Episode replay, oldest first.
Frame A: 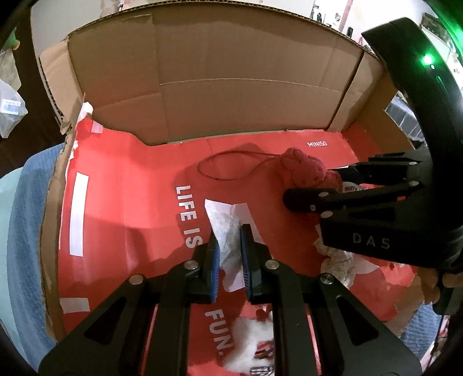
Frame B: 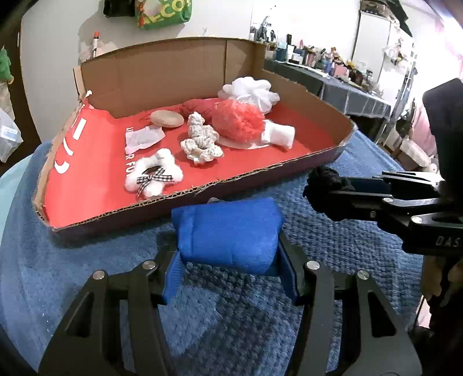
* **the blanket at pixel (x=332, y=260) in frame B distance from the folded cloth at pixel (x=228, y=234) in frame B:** 110 mm
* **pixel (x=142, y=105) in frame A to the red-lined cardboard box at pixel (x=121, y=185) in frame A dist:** 69 mm
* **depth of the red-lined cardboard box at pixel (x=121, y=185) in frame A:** 121 mm
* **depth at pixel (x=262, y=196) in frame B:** 179 mm
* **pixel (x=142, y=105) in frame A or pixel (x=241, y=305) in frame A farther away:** Pixel (x=142, y=105) in frame A
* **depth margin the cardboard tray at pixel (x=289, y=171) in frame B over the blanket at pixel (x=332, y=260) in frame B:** 40 mm
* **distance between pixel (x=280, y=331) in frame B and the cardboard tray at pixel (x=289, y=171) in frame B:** 147 mm
